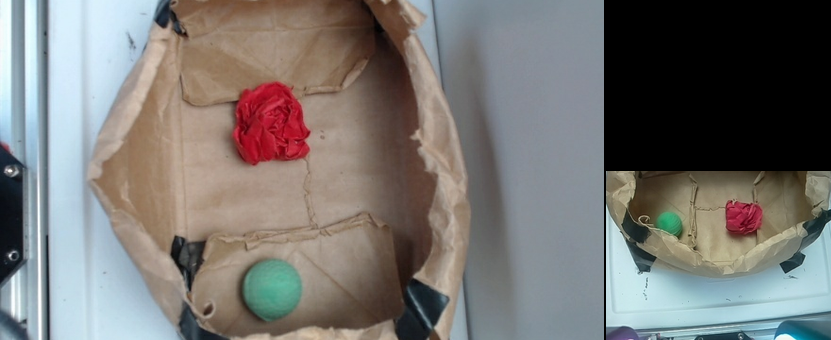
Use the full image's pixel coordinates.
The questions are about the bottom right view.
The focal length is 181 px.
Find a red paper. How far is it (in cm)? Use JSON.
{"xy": [743, 217], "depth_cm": 26.5}
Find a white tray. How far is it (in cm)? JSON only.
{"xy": [716, 299], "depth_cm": 28.7}
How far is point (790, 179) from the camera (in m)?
0.286
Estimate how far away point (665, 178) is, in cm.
30.3
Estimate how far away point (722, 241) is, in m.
0.298
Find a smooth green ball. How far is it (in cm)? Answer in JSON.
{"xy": [669, 222], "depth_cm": 28.2}
